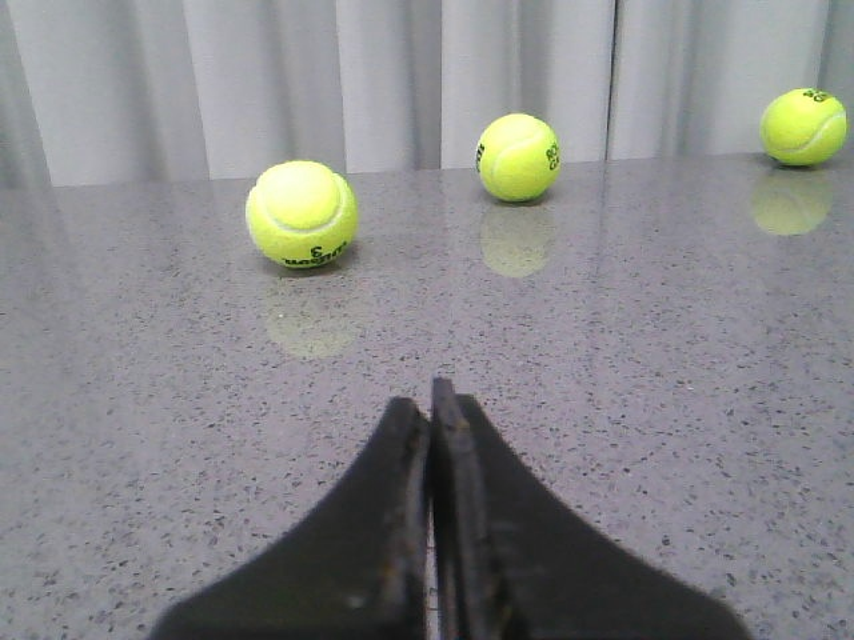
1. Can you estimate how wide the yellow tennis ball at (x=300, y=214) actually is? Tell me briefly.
2.6 in, roughly.
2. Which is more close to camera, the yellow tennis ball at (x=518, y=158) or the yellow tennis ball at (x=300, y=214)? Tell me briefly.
The yellow tennis ball at (x=300, y=214) is closer.
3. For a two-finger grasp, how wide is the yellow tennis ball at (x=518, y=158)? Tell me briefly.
My estimate is 2.5 in.
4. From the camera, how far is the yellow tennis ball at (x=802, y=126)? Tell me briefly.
It's 21.7 in away.
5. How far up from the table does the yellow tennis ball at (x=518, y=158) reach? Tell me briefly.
It's 2.4 in tall.
